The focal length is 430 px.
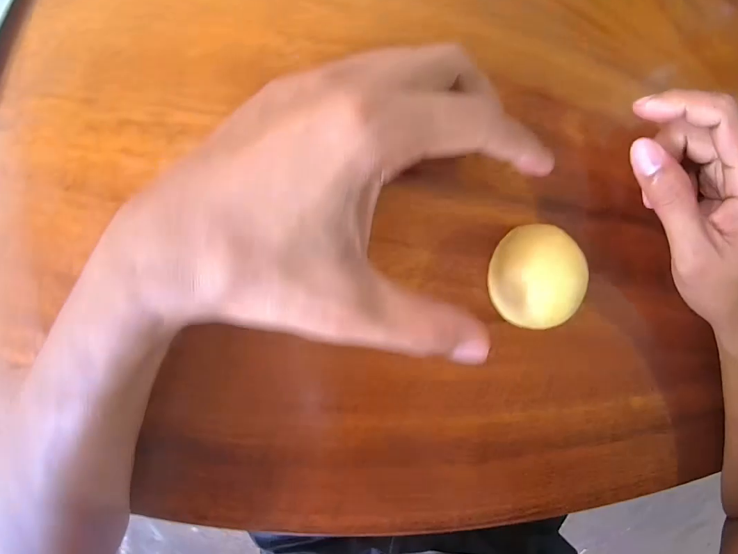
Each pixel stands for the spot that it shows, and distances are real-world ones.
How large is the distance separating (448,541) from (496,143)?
15.22 inches

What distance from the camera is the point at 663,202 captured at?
0.159 metres

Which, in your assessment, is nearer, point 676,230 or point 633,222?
point 676,230

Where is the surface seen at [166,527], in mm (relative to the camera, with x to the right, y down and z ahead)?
(-580, 678, 941)

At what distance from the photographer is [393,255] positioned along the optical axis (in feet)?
0.619

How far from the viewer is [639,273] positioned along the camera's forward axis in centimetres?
21.3

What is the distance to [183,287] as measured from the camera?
0.119m

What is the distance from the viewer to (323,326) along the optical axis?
131mm

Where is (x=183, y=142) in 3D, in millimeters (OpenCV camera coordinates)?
(-83, -60, 171)

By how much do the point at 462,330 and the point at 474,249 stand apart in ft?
0.186

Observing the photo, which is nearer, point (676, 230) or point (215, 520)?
point (676, 230)

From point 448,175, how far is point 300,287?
9.8cm

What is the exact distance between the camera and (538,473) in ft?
0.690

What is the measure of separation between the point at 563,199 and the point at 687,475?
0.783 ft

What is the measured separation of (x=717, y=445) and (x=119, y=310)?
0.389 m

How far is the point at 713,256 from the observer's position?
14.6cm

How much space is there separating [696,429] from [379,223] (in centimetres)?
27.1

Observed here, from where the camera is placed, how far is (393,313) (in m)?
0.136

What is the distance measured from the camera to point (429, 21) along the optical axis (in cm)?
17.5

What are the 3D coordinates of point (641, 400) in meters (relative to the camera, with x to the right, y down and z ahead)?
(0.166, 0.076, 0.217)
